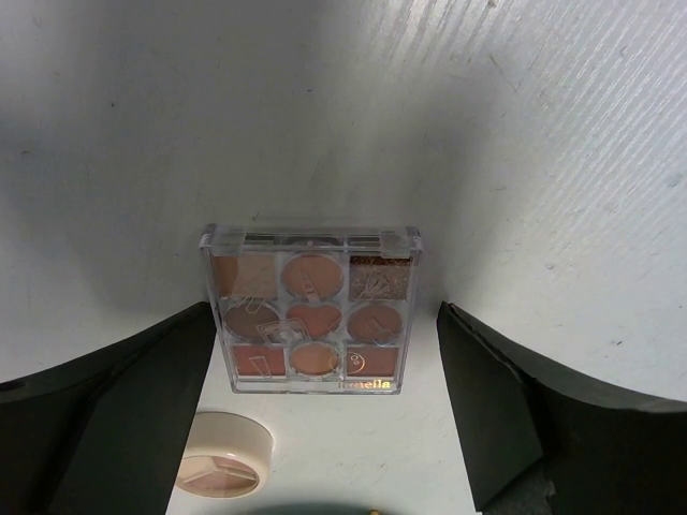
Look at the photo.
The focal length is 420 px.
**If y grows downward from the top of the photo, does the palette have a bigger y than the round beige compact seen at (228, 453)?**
no

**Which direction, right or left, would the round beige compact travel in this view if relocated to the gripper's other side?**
right

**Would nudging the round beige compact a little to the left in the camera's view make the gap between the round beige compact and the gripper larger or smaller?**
larger

